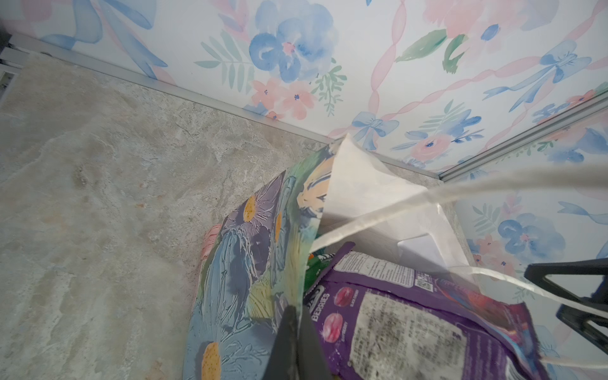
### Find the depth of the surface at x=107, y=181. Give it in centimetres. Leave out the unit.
28.0

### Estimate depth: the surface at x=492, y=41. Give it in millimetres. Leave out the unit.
415

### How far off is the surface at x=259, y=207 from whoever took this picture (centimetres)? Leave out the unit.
15.4

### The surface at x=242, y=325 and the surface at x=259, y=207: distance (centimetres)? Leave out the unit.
7.2

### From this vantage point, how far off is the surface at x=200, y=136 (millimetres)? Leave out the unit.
373

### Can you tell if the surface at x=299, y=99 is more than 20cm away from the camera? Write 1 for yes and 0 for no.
1

